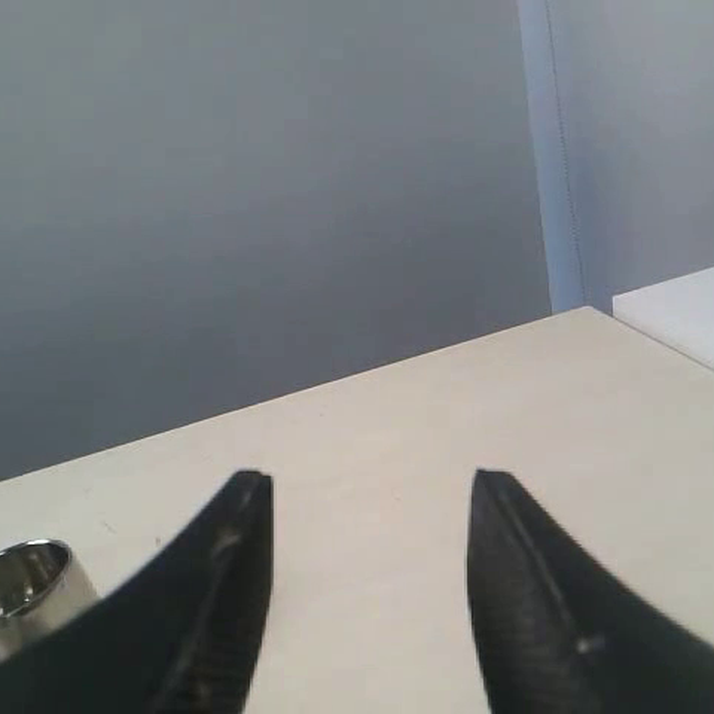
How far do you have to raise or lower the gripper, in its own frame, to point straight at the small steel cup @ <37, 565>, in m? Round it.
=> 0.20m down.
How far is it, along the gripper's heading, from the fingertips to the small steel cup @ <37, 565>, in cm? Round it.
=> Approx. 24cm.
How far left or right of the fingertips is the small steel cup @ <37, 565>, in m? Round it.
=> 0.19m left.
